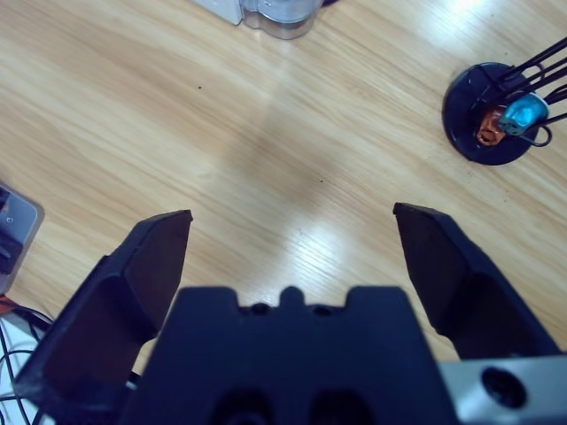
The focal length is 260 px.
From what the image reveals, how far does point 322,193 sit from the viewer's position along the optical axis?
0.930 ft

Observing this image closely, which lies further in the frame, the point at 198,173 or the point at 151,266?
the point at 198,173

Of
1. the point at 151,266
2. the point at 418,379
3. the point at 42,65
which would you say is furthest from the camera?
the point at 42,65

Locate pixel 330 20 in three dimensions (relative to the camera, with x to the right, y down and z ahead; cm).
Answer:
(4.2, -21.6, 27.7)

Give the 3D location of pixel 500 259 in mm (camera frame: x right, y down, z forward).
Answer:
(235, 39, 293)

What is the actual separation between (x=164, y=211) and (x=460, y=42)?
36.9 cm

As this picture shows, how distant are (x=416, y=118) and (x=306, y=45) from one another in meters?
0.140

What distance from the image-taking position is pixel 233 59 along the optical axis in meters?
0.275

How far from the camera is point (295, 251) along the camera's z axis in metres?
0.285

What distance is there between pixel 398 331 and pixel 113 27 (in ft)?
1.240

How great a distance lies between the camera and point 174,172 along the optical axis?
277 mm

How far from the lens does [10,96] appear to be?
0.878 ft

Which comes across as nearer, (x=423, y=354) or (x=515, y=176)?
(x=423, y=354)

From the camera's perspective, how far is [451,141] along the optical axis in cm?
28.2

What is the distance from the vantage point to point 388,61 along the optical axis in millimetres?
281

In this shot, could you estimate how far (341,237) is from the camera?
0.286 m

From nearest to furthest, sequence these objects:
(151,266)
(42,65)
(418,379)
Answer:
(418,379) < (151,266) < (42,65)

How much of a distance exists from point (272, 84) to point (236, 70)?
0.133 ft

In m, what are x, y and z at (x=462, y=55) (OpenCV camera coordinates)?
(0.187, -0.185, 0.283)

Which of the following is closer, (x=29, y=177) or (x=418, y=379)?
(x=418, y=379)

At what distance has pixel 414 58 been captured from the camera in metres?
0.281

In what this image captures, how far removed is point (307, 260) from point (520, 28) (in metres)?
0.356

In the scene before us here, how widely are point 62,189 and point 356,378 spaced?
348mm
